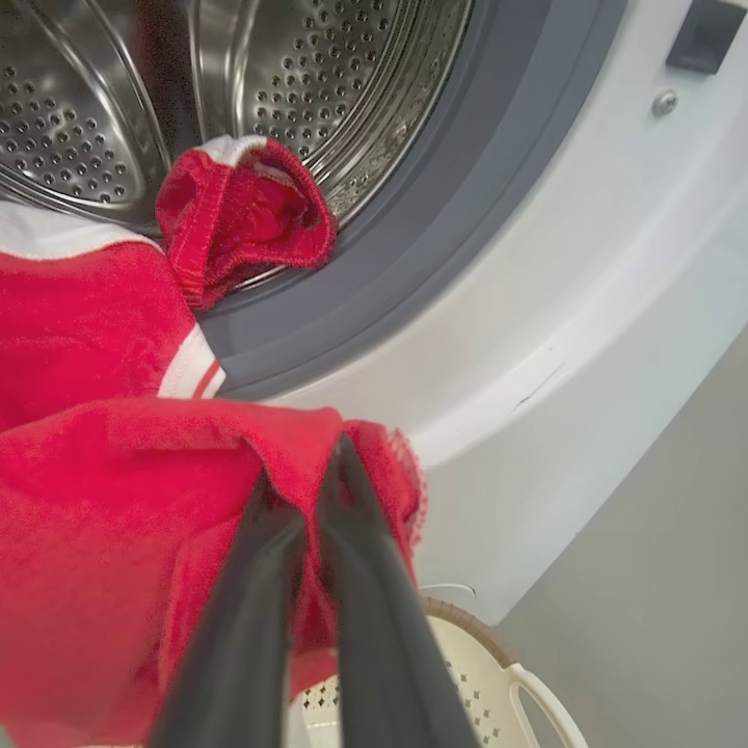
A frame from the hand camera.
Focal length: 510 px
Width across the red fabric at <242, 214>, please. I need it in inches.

around 2.9 in

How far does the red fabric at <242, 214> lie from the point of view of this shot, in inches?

around 9.5 in

